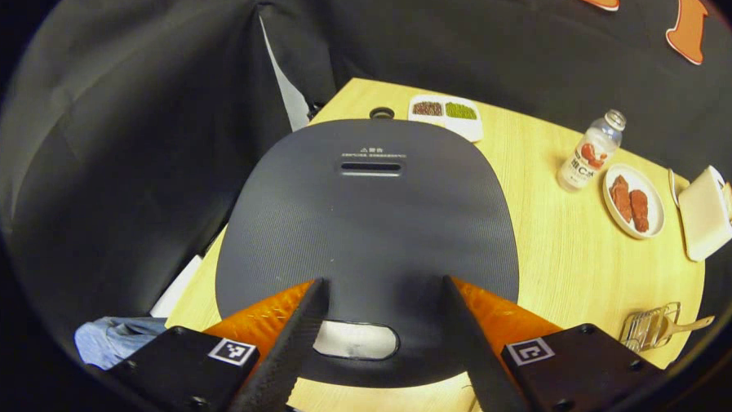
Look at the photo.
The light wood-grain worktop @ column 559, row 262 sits 0.316 metres from the camera.
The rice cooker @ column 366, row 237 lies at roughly 0.188 metres from the camera.
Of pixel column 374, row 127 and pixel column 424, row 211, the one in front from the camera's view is pixel column 424, row 211.
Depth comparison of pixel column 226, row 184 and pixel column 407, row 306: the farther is pixel column 226, row 184.
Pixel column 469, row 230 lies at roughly 0.182 metres from the camera.
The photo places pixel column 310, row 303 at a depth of 0.130 metres.
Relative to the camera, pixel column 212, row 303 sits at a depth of 0.336 metres.
